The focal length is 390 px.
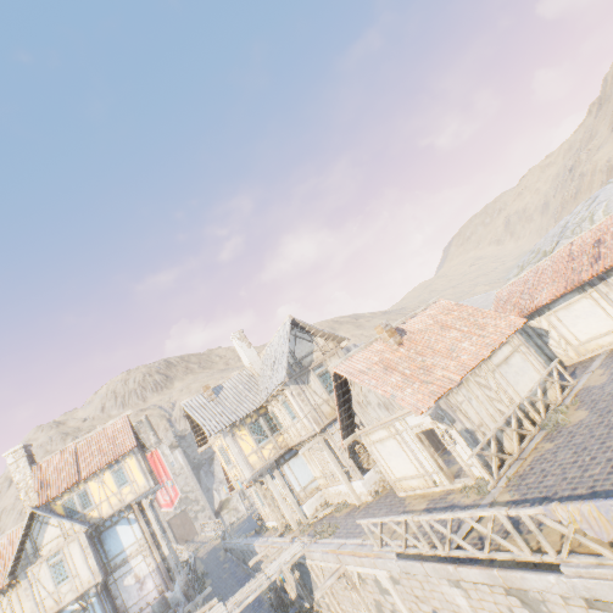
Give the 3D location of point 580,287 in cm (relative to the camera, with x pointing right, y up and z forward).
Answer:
(1188, 92, 1776)

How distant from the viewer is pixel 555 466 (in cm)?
1200

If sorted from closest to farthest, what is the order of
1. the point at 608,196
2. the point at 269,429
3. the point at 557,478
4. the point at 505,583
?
1. the point at 505,583
2. the point at 557,478
3. the point at 269,429
4. the point at 608,196

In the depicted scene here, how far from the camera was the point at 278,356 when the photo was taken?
2308cm

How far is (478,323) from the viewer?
58.9 feet

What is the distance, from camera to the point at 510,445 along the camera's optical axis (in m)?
14.4

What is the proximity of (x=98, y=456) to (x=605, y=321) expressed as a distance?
31537 millimetres

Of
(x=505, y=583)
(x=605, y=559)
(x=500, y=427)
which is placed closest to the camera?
(x=605, y=559)

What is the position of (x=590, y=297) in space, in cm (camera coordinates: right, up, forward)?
(1219, 44, 1767)

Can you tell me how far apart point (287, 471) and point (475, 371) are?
14035 millimetres

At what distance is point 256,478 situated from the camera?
77.8ft

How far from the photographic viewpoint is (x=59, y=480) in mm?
27126

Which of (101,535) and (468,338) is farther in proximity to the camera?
(101,535)

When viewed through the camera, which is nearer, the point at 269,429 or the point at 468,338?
the point at 468,338

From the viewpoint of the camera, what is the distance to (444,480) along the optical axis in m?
15.4

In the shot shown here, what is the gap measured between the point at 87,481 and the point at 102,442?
111 inches

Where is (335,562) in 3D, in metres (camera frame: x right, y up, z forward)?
(1.10, -10.32, 16.88)

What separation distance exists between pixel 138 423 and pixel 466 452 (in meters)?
64.0

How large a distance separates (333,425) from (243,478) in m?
6.59

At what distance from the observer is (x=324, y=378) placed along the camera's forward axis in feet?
73.7

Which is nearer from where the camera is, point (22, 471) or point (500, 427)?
point (500, 427)

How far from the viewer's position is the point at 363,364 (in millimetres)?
16413

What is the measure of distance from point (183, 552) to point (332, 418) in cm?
3392
